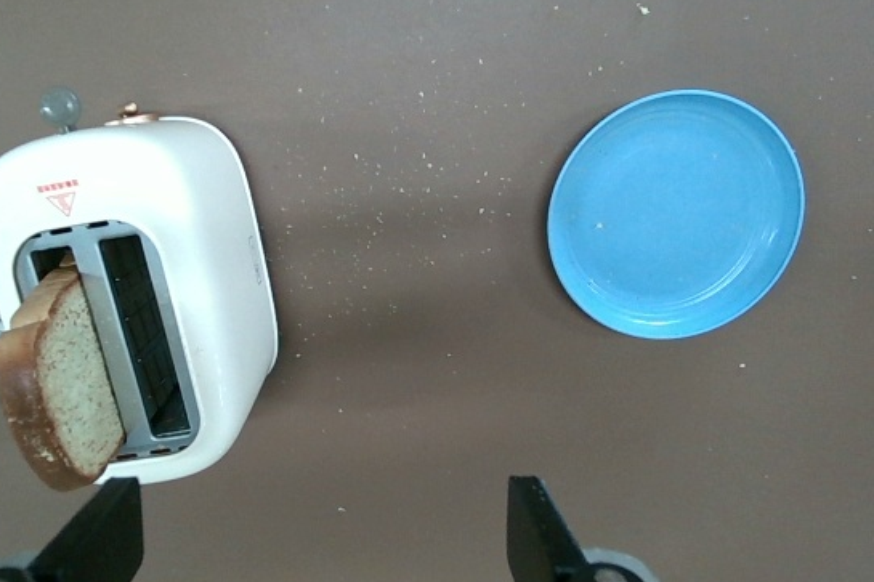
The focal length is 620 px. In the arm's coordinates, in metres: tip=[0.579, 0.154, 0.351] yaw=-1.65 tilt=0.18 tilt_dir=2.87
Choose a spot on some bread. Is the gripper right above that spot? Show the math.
Bread: pixel (60, 404)
Going straight down, the gripper lands at: (368, 218)
Offset right in the image ≈ -0.150 m
Offset up in the image ≈ -0.050 m
Image right, in the arm's axes = (cos(yaw), sin(yaw)) = (cos(-1.65), sin(-1.65)) = (-0.079, -0.997)
Image up, in the arm's axes = (-sin(yaw), cos(yaw)) = (0.997, -0.079)
Move = offset right * image right + offset up * image up = -0.150 * (-0.079, -0.997) + (-0.050) * (0.997, -0.079) = (-0.038, 0.153) m
Goal = tip + move = (0.579, 0.154) + (-0.038, 0.153) = (0.541, 0.307) m
Length of the move = sqrt((-0.038)^2 + 0.153^2) = 0.158 m
Lined up (within 0.02 m)? 0.158 >= 0.02, so no
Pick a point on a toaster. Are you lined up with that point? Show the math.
Toaster: pixel (141, 196)
Going straight down, the gripper lands at: (368, 218)
Offset right in the image ≈ -0.119 m
Offset up in the image ≈ 0.047 m
Image right, in the arm's axes = (cos(yaw), sin(yaw)) = (cos(-1.65), sin(-1.65)) = (-0.079, -0.997)
Image up, in the arm's axes = (-sin(yaw), cos(yaw)) = (0.997, -0.079)
Move = offset right * image right + offset up * image up = -0.119 * (-0.079, -0.997) + 0.047 * (0.997, -0.079) = (0.056, 0.115) m
Goal = tip + move = (0.579, 0.154) + (0.056, 0.115) = (0.635, 0.269) m
Length of the move = sqrt(0.056^2 + 0.115^2) = 0.128 m
Lined up (within 0.02 m)? 0.128 >= 0.02, so no
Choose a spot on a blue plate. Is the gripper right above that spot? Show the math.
Blue plate: pixel (675, 220)
Going straight down, the gripper lands at: (368, 218)
Offset right in the image ≈ 0.248 m
Offset up in the image ≈ -0.003 m
Image right, in the arm's axes = (cos(yaw), sin(yaw)) = (cos(-1.65), sin(-1.65)) = (-0.079, -0.997)
Image up, in the arm's axes = (-sin(yaw), cos(yaw)) = (0.997, -0.079)
Move = offset right * image right + offset up * image up = 0.248 * (-0.079, -0.997) + (-0.003) * (0.997, -0.079) = (-0.023, -0.247) m
Goal = tip + move = (0.579, 0.154) + (-0.023, -0.247) = (0.556, -0.093) m
Length of the move = sqrt((-0.023)^2 + (-0.247)^2) = 0.248 m
Lined up (within 0.02 m)? 0.248 >= 0.02, so no
